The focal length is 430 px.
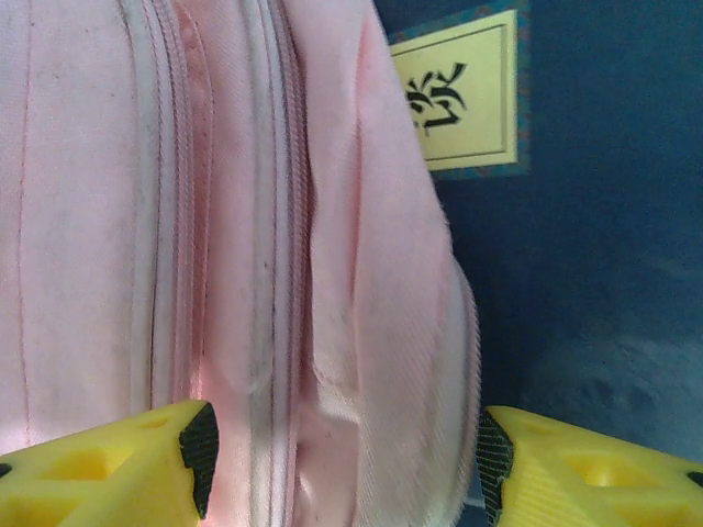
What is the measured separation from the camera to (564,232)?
94mm

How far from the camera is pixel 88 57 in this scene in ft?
0.336

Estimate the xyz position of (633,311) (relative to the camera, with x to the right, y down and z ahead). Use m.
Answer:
(0.061, 0.009, 0.090)

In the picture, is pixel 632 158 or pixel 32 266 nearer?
pixel 632 158

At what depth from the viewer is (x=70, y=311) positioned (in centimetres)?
10.5

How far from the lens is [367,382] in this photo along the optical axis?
0.087 meters

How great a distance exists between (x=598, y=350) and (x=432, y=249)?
45mm

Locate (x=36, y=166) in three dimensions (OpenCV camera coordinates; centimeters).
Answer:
(-7.8, -2.6, 10.8)

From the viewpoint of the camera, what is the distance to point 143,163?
0.324ft

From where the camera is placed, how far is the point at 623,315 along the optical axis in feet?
0.297

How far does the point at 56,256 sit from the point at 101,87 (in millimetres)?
43

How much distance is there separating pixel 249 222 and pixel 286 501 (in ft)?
0.223

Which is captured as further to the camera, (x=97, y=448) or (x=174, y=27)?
(x=174, y=27)

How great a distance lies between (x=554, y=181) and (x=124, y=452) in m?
0.099

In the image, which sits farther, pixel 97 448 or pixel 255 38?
pixel 255 38

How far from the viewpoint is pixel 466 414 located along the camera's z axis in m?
0.087

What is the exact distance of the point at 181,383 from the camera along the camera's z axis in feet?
0.342

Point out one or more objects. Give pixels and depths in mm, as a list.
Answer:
- dark blue book cover [571,275]: 94 mm
- pink bag [220,220]: 103 mm
